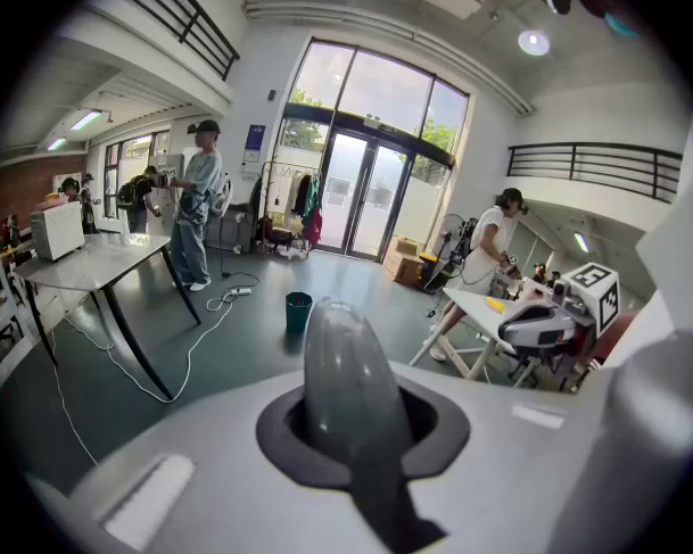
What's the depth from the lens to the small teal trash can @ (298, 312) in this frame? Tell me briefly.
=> 4.1 feet or so.
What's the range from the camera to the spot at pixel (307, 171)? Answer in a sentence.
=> It's about 8.6 feet away.
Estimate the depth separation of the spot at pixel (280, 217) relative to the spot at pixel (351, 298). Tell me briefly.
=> Approximately 3.3 feet.
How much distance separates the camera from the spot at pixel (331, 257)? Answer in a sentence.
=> The camera is 10.7 feet from the spot at pixel (331, 257).
